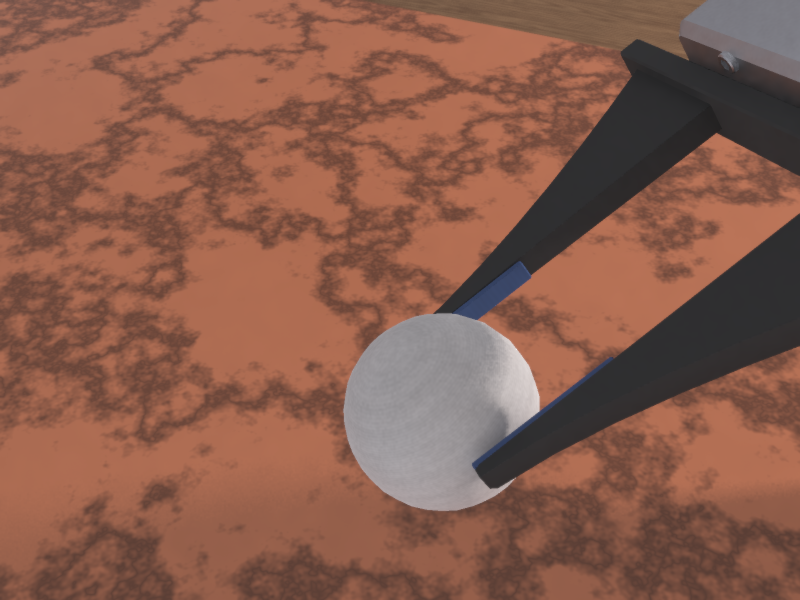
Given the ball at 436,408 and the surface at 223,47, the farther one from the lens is the surface at 223,47.
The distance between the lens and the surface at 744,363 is 154 mm.
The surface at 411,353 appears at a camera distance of 172 mm.
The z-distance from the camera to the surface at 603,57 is 957 mm.
